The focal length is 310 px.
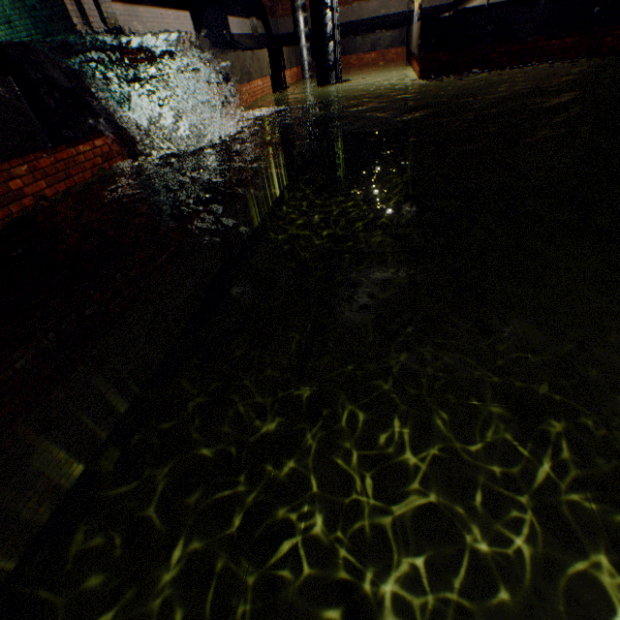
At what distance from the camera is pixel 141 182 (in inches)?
205

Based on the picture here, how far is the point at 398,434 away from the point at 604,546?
2664mm

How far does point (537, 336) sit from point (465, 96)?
22.1 feet

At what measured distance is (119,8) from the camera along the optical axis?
24.0 feet

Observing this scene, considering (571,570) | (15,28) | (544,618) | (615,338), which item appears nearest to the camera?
(544,618)

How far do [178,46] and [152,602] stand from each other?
9.59m

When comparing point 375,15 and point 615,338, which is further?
point 375,15

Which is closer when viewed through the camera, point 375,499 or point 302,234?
point 375,499

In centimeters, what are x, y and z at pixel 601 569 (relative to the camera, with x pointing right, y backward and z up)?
(344, -366, -306)

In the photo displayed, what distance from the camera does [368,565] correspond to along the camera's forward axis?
4016 millimetres

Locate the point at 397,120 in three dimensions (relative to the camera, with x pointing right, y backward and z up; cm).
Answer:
(496, -1755, 1072)

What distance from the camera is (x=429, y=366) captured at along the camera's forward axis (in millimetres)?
6184

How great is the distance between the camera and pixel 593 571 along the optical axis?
367 centimetres

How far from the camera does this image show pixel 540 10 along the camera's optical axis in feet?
23.4

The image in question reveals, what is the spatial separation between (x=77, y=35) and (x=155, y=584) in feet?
32.6

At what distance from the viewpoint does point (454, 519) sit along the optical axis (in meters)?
4.27

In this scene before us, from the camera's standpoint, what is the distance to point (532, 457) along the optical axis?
15.3 ft

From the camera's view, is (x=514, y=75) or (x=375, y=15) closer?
(x=514, y=75)

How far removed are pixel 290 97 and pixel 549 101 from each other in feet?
30.0

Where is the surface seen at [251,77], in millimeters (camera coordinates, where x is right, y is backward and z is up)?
(-1712, -9055, 6777)

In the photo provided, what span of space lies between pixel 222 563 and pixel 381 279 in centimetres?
699

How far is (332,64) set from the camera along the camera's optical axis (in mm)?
10180

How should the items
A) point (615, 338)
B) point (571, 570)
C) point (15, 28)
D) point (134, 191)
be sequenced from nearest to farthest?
1. point (571, 570)
2. point (134, 191)
3. point (615, 338)
4. point (15, 28)
